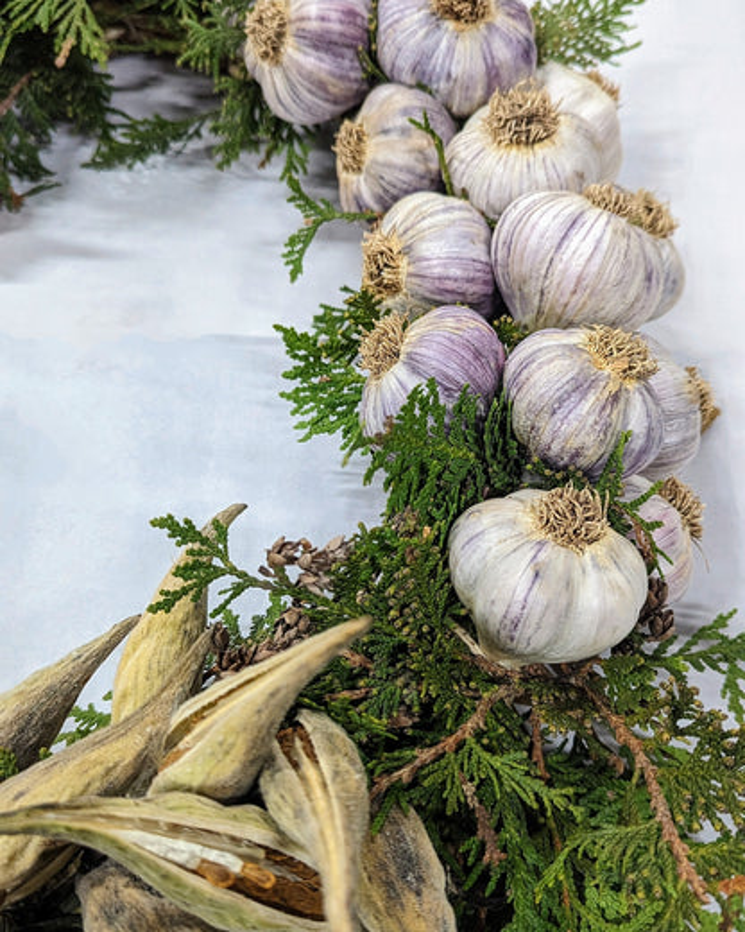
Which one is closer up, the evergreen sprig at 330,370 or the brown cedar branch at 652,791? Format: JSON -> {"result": "brown cedar branch"}
